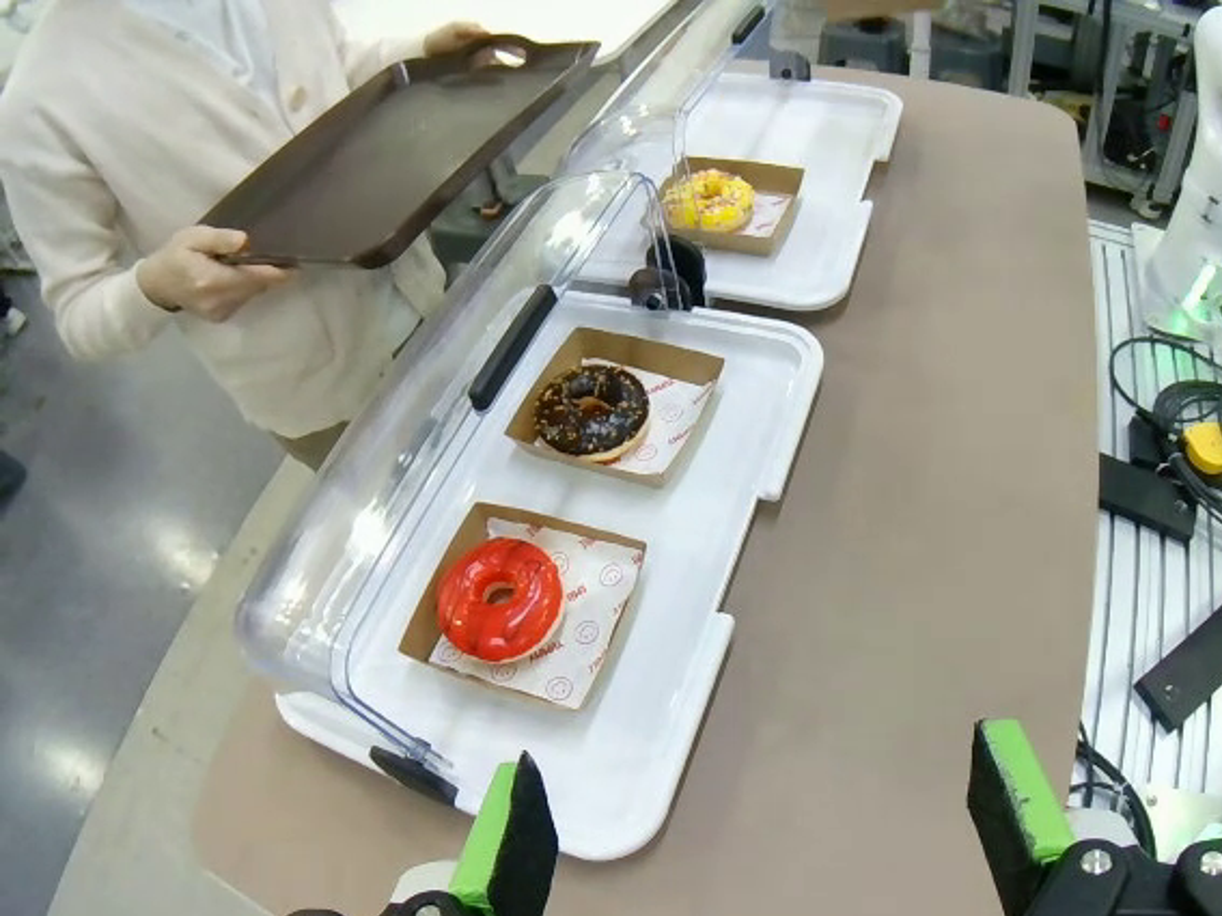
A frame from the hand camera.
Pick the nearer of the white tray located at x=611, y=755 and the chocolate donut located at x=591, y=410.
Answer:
Looks like the white tray.
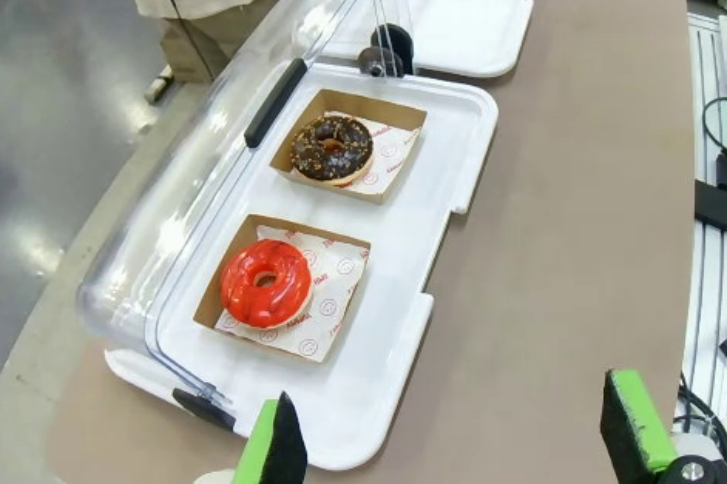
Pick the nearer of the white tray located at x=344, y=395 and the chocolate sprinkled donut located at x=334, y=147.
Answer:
Looks like the white tray.
